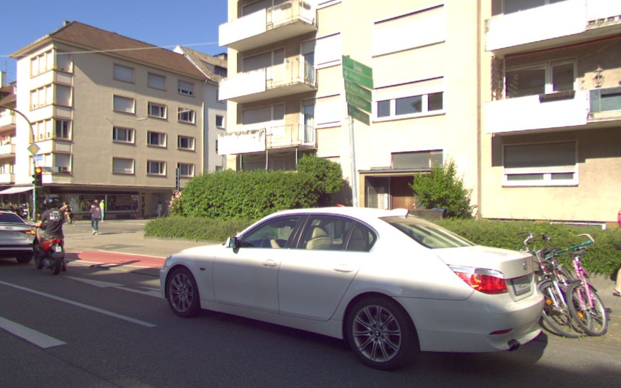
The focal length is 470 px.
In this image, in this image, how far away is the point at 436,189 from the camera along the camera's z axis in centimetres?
1713

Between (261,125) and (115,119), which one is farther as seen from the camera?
(115,119)

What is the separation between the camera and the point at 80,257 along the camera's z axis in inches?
505

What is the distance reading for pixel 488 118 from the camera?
1845cm

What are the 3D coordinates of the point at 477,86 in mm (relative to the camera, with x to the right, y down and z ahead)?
(6057, -3851, 18210)

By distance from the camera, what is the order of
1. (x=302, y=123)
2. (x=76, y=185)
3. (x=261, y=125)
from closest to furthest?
(x=302, y=123), (x=261, y=125), (x=76, y=185)

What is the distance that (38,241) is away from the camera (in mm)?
10101

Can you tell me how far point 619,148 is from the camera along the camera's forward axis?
638 inches

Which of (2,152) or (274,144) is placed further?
(2,152)

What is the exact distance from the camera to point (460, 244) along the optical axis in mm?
4373

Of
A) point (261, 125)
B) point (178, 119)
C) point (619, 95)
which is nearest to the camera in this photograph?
point (619, 95)

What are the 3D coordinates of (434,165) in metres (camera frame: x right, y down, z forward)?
(4.35, -1.01, 17.54)

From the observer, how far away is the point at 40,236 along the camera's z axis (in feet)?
33.2

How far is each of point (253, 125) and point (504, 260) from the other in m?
21.5

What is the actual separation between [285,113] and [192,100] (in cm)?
2793

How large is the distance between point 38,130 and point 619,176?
130ft

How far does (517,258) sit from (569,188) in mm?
14628

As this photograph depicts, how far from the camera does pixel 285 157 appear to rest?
76.3ft

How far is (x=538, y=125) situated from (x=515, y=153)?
1641 millimetres

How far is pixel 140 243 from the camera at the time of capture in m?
16.6

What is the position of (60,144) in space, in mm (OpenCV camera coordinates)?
(-20526, -3906, 36519)

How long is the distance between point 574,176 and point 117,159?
35.7 meters

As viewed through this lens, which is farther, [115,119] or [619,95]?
[115,119]
